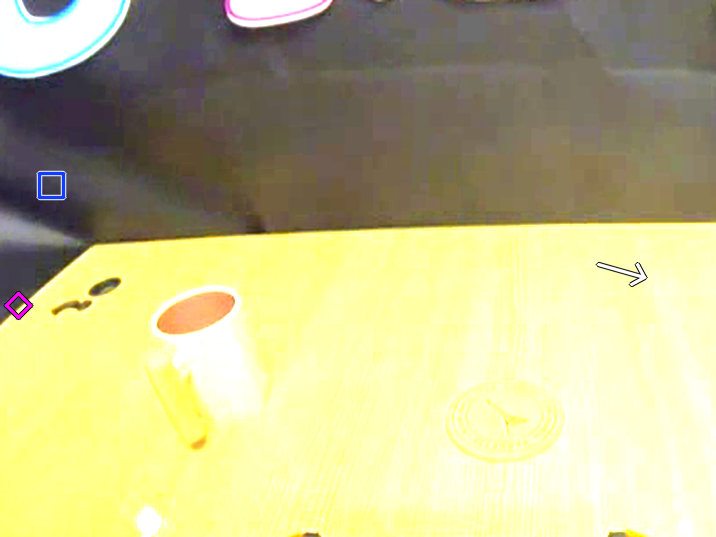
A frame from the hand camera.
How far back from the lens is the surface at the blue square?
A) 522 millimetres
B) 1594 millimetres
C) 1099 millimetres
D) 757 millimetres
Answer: D
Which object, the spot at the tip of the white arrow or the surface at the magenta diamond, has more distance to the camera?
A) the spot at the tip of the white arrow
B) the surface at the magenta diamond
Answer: B
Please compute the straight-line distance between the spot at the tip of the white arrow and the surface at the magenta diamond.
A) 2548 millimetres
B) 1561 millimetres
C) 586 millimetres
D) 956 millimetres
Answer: D
